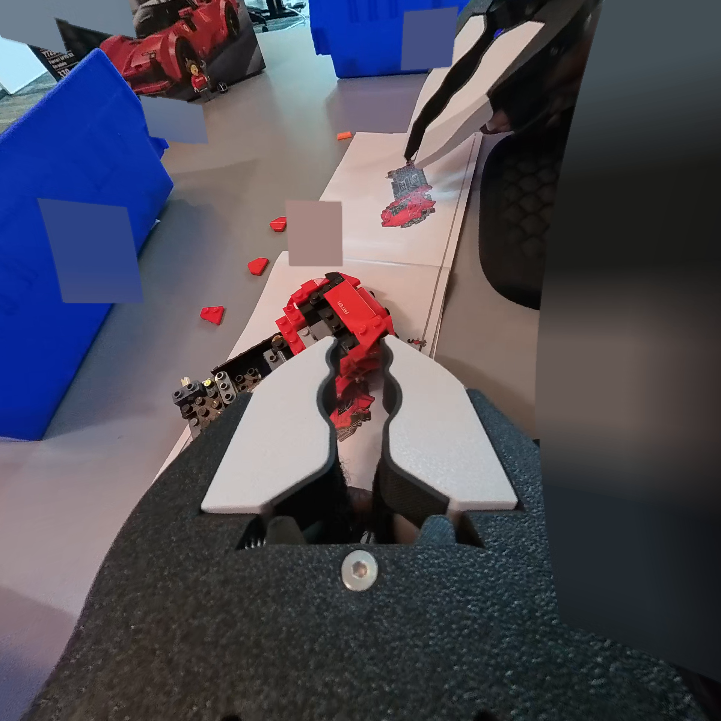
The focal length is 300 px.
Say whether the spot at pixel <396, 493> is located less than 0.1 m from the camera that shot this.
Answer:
Yes
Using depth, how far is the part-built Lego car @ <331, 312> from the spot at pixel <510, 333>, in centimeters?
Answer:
I'd say 10.5 cm.
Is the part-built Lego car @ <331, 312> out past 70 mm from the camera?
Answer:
Yes
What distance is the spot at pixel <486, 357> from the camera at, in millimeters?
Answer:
The depth is 173 mm.
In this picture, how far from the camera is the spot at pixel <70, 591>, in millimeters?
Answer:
It's roughly 146 mm from the lens.
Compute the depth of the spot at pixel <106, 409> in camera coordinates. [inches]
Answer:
About 7.7 in from the camera.
